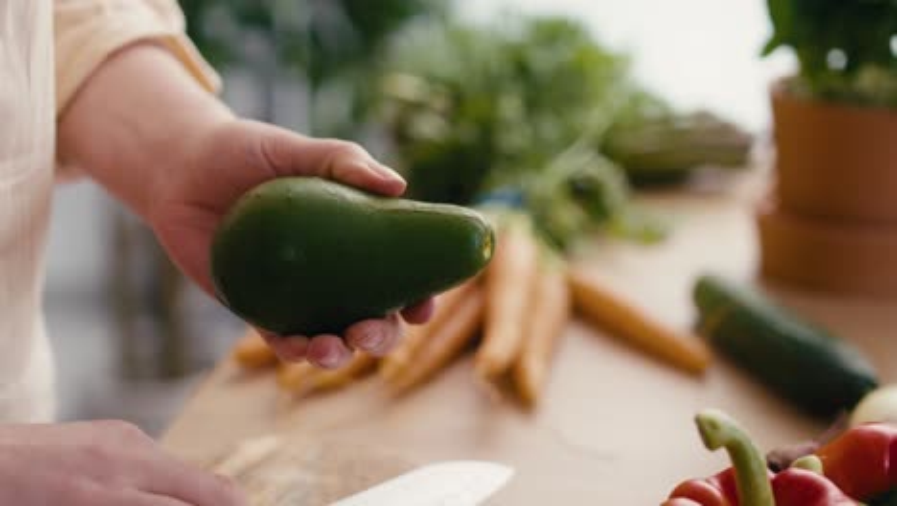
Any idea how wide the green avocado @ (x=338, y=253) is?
It measures about 6.5 cm.
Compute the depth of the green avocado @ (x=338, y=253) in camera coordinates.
Around 76.6 cm.
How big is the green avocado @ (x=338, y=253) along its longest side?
Roughly 12.5 cm at its longest.
